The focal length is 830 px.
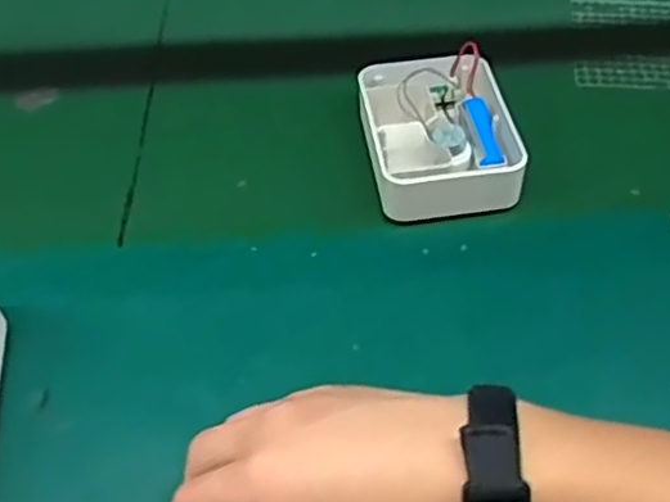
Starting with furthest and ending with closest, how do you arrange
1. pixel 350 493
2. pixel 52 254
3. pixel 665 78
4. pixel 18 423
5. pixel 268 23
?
pixel 268 23 > pixel 665 78 > pixel 52 254 > pixel 18 423 > pixel 350 493

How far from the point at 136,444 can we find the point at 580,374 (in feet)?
0.849

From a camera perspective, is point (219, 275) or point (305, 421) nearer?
point (305, 421)

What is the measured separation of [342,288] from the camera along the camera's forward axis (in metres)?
0.513

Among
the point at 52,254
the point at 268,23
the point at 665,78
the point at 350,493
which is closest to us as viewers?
the point at 350,493

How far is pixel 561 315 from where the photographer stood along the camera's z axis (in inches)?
20.07

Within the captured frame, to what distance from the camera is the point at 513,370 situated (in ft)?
1.604

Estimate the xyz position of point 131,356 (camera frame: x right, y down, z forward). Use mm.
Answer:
(-120, 62, 505)

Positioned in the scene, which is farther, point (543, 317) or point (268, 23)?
point (268, 23)

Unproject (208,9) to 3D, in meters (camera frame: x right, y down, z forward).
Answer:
(-0.111, -0.216, 0.735)

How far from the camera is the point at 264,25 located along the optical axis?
736mm

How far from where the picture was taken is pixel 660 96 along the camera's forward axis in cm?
64.5

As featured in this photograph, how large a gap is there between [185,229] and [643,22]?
0.434 metres

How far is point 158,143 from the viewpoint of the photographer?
63.0cm

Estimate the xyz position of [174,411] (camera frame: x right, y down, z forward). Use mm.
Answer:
(-92, 92, 492)

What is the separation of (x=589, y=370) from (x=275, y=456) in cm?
22.1

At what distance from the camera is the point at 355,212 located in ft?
1.854

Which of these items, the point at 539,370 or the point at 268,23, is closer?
the point at 539,370

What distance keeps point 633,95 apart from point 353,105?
0.742ft

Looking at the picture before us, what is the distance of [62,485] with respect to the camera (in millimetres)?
474

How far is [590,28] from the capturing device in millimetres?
698

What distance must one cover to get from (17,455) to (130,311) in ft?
0.328

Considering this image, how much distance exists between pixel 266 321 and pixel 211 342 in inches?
1.37
